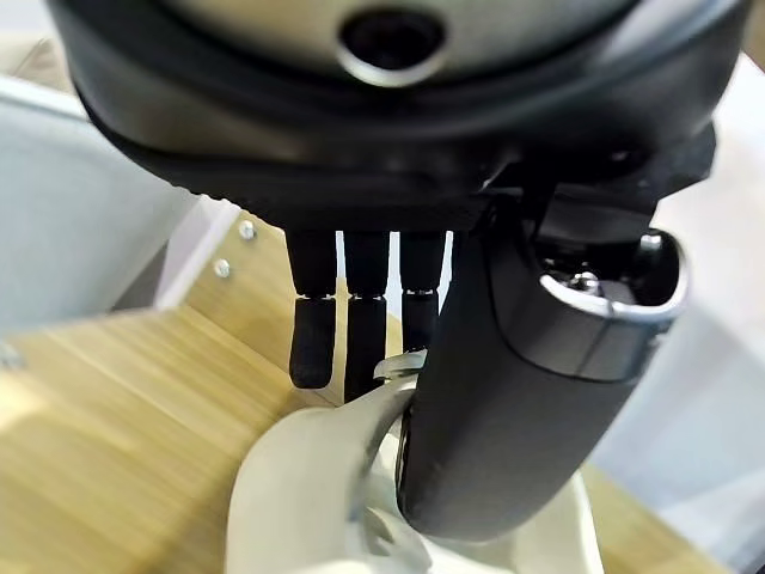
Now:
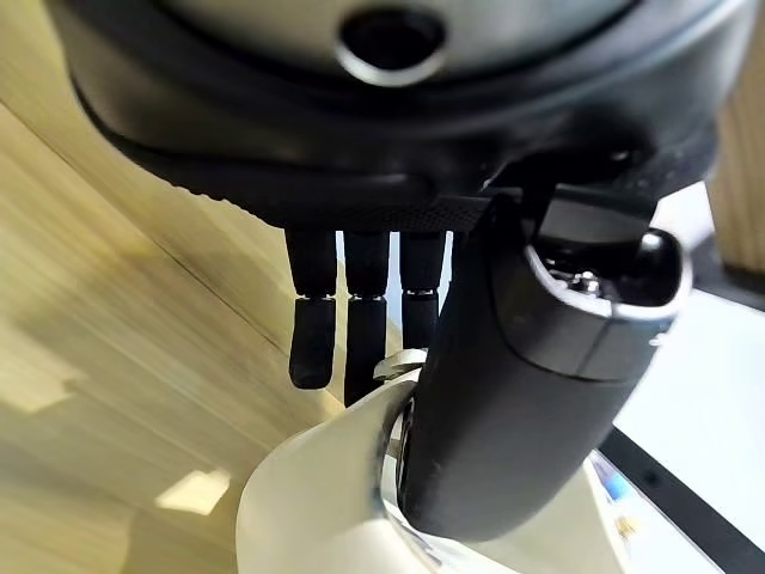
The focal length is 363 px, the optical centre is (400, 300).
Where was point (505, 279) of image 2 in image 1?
on the gripper
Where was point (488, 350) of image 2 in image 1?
on the gripper
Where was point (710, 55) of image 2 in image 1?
on the gripper
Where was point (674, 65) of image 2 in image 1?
on the gripper
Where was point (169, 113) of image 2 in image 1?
on the gripper
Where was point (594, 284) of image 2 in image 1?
on the gripper
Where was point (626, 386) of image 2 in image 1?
on the gripper
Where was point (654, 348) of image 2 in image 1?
on the gripper
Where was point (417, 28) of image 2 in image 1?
on the gripper
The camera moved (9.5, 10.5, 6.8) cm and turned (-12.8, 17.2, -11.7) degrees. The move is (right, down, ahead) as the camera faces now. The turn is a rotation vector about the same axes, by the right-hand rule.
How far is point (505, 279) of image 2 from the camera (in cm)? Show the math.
In image 1: it moves with the camera, so can't triangulate
Depth ≈ 5.3 cm
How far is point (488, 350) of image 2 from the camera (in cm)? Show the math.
In image 1: it moves with the camera, so can't triangulate
Depth ≈ 5.8 cm
